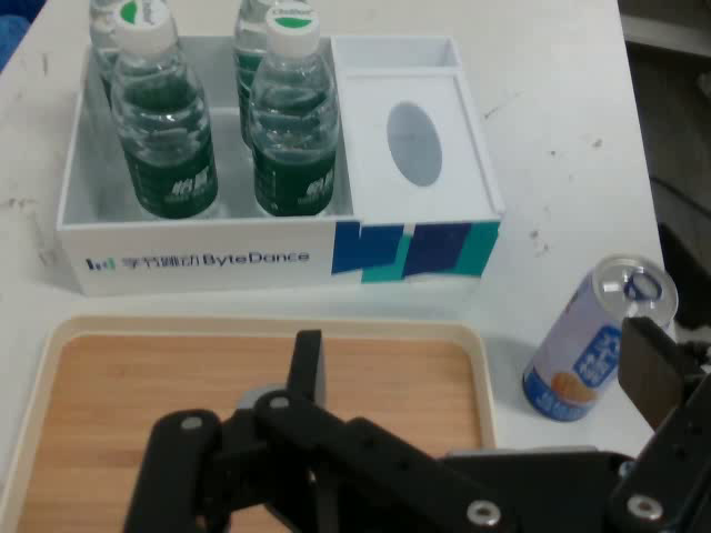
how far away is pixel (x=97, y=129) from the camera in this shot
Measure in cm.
52.6 cm

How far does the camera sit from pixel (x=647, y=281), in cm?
37.6 cm

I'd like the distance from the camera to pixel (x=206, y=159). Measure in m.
0.464 m

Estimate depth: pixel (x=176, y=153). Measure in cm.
43.8 cm

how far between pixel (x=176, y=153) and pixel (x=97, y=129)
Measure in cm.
12.6 cm

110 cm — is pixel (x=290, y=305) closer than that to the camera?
yes

